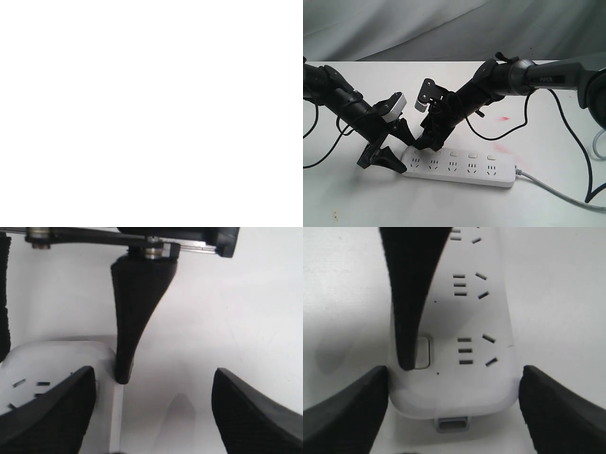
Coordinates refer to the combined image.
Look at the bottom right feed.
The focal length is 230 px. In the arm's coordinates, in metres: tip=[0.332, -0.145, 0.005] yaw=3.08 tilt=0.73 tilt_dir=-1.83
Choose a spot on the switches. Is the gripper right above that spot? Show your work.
Switches: pixel (422, 352)
Where the gripper would land: (456, 391)
Error right in the image ≈ -0.018 m
Error up in the image ≈ 0.020 m
Image right, in the arm's axes = (cos(yaw), sin(yaw)) = (cos(3.08), sin(3.08)) = (-0.998, 0.062)
Image up, in the arm's axes = (-sin(yaw), cos(yaw)) = (-0.062, -0.998)
Move = error right * image right + error up * image up = -0.018 * (-0.998, 0.062) + 0.020 * (-0.062, -0.998) = (0.017, -0.021) m
Goal = tip + move = (0.332, -0.145) + (0.017, -0.021) = (0.349, -0.166) m
Length of the move = sqrt(0.017^2 + (-0.021)^2) = 0.027 m
Lined up (within 0.02 m)? 0.027 >= 0.02, so no
